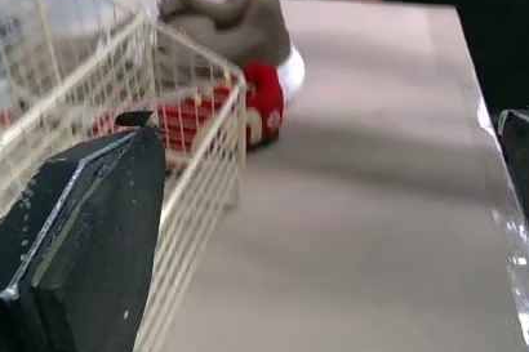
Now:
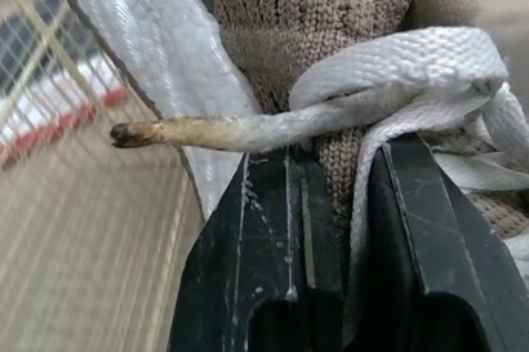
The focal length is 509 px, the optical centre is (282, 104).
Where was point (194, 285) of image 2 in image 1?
on the gripper
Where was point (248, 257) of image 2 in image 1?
on the gripper
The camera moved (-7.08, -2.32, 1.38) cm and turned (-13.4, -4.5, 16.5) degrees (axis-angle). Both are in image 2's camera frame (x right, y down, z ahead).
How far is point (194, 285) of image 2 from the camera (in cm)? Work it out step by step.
In image 1: it moves with the camera, so can't triangulate
Depth ≈ 6.2 cm
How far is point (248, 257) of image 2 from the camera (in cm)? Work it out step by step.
In image 1: it moves with the camera, so can't triangulate
Depth ≈ 6.1 cm
